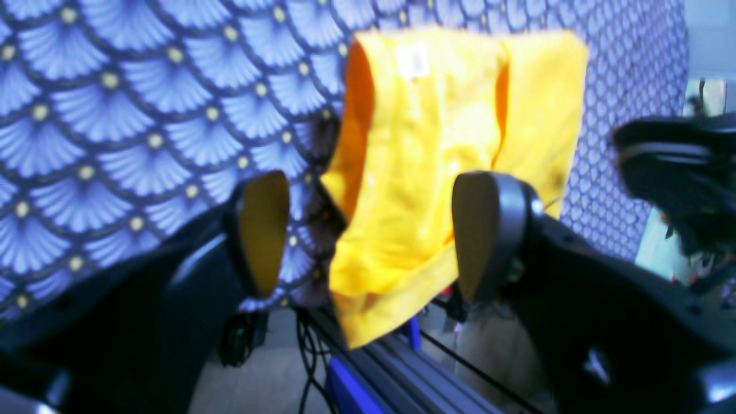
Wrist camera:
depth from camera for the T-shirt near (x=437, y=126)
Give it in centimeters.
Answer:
14.8 centimeters
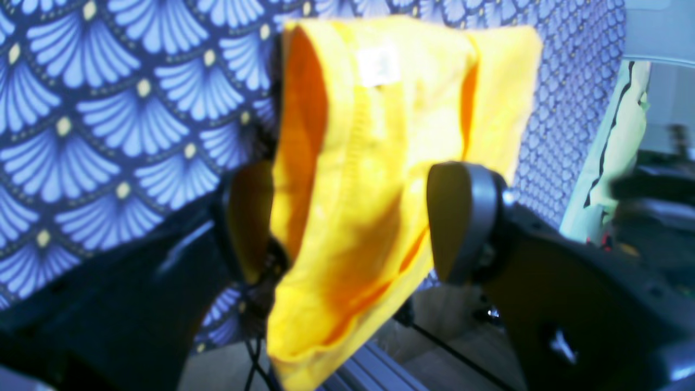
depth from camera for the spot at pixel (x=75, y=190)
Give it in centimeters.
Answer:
10.4 centimeters
